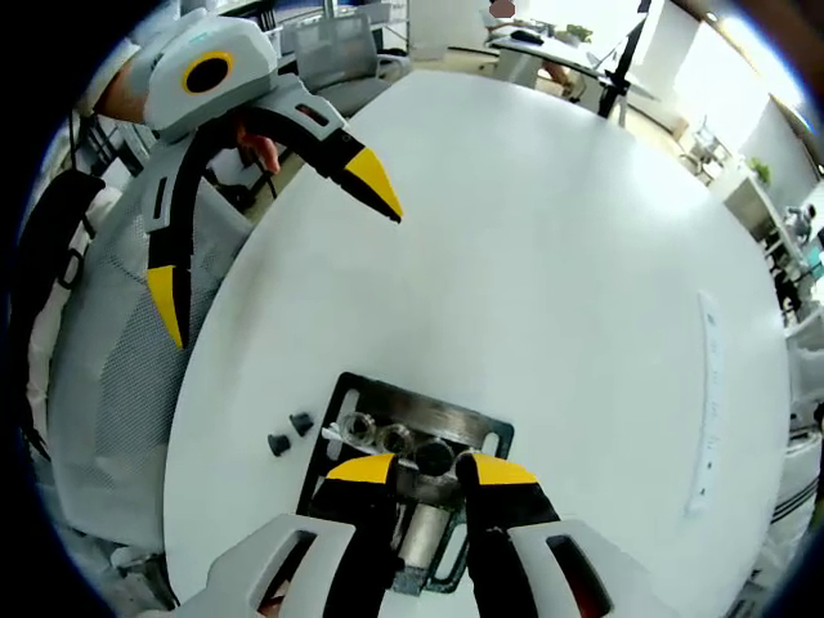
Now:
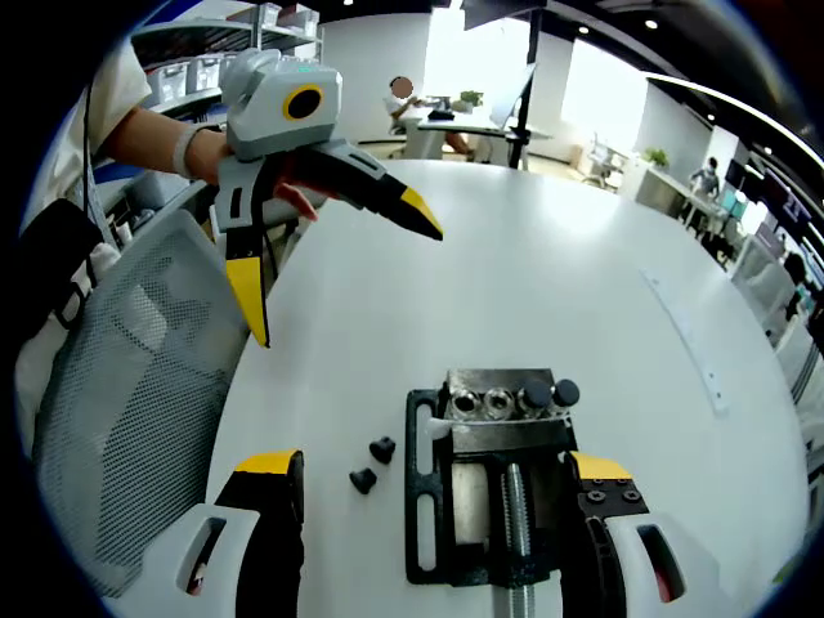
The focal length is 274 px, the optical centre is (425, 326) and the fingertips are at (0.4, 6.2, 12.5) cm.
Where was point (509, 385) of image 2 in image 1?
[425, 424]
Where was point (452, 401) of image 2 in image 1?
[350, 420]
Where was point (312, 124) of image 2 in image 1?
[225, 90]
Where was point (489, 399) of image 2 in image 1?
[387, 433]
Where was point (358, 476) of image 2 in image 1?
[274, 440]
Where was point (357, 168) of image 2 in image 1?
[300, 124]
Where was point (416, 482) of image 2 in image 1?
[323, 462]
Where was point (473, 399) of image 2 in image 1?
[369, 427]
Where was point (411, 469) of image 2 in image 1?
[319, 450]
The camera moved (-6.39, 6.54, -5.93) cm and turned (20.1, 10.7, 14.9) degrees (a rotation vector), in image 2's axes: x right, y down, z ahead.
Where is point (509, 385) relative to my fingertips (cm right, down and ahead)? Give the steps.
Same point in image 1: (425, 424)
Lens distortion: small
With the camera's turn undone = (425, 424) rotated by (-20.1, -10.7, -14.9) degrees = (414, 558)
Parallax in y = 558 - 385 = 173 px
Pixels from centre = 558 - 326 = 232 px
Depth = (focal length * move down - pixels from centre * move ahead) / parallax = (274 * 6.54 - 232 * (-5.93)) / 173 = (1791.96 - (-1375.76)) / 173 = 3167.72 / 173 = 18.3 cm
Right of the camera ~ 5.9 cm
Down from the camera ~ 4.2 cm
From the fingertips = (right, down, depth) - fingertips = (5.9, 4.2, 18.3) - (0.4, 6.2, 12.5) = (5.5, -2.0, 5.8) cm
If I closed now, would that point be between the fingertips? no
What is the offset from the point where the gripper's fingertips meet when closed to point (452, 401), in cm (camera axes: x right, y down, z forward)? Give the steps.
Same point in image 1: (350, 420)
Lens distortion: small
With the camera's turn undone = (350, 420) rotated by (-20.1, -10.7, -14.9) degrees = (317, 592)
Parallax in y = 592 - 401 = 191 px
Pixels from centre = 592 - 326 = 266 px
Depth = (focal length * move down - pixels from centre * move ahead) / parallax = (274 * 6.54 - 266 * (-5.93)) / 191 = (1791.96 - (-1577.38)) / 191 = 3369.34 / 191 = 17.6 cm
Right of the camera ~ 1.8 cm
Down from the camera ~ 5.0 cm
From the fingertips = (right, down, depth) - fingertips = (1.8, 5.0, 17.6) - (0.4, 6.2, 12.5) = (1.4, -1.2, 5.1) cm
If I closed now, would that point be between the fingertips? no
